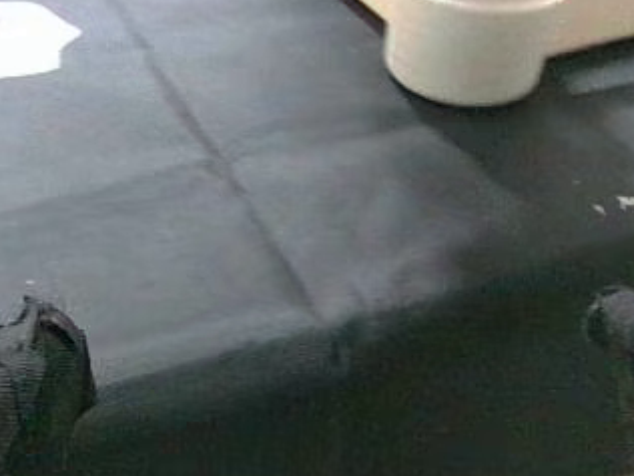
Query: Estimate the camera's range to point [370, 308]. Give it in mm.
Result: 216 mm
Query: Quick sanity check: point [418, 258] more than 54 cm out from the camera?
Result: nope
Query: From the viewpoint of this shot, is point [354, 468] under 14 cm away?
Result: nope
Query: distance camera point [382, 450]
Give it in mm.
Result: 229 mm
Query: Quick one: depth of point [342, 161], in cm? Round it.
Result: 26 cm
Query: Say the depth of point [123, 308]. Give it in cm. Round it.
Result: 21 cm
